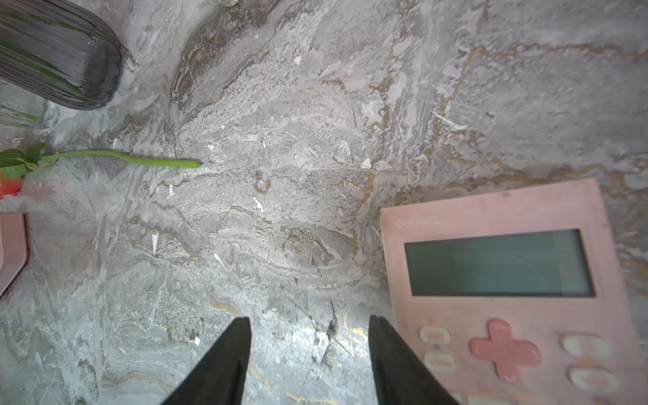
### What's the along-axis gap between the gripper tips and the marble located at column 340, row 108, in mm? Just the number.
93

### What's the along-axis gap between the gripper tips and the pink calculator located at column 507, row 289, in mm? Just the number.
6

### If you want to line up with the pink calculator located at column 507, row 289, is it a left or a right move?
right

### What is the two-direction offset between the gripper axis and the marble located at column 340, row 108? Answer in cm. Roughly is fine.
right by 2, up by 7

